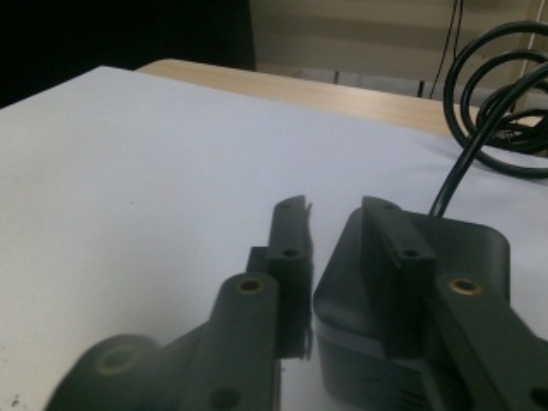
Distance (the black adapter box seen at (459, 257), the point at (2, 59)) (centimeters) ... 88.2
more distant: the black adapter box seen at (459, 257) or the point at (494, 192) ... point at (494, 192)
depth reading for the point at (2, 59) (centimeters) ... 73.0
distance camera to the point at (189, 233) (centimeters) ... 24.3
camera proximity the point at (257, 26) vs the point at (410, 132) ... point at (410, 132)
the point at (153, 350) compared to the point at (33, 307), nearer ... point at (153, 350)
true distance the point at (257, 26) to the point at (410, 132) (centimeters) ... 152.6
